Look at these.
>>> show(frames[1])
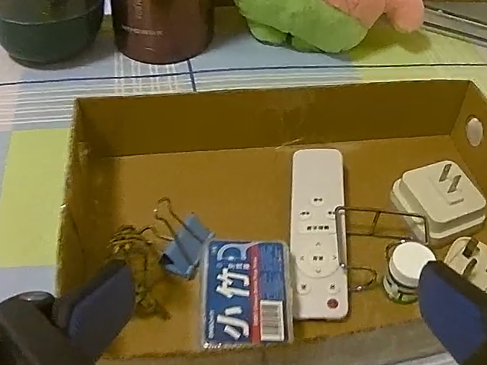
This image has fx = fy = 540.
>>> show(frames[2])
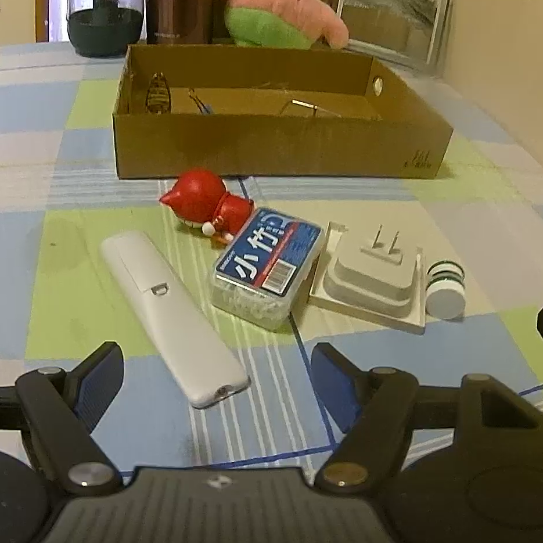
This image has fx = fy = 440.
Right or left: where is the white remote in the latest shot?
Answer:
left
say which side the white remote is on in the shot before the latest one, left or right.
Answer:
right
